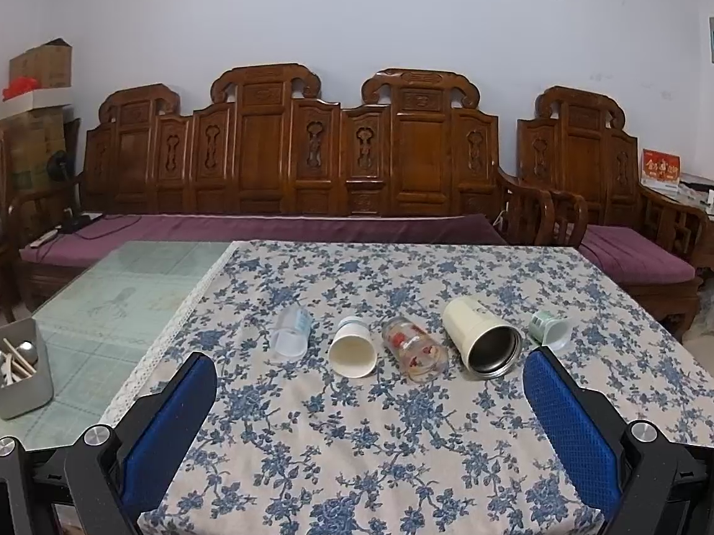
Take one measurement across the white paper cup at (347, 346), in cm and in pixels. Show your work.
Actual size ~ 6.2 cm
Edges: (329, 346), (374, 346)
Apparent size = 374 - 329 = 45 px
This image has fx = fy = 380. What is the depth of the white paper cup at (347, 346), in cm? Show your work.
Depth = focal length * actual size / apparent size = 380 * 6.2 / 45 = 52.4 cm
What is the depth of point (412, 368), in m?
0.55
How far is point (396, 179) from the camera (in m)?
1.64
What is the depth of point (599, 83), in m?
1.54
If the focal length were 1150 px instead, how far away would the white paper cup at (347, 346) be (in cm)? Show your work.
Depth = focal length * actual size / apparent size = 1150 * 6.2 / 45 = 158.4 cm
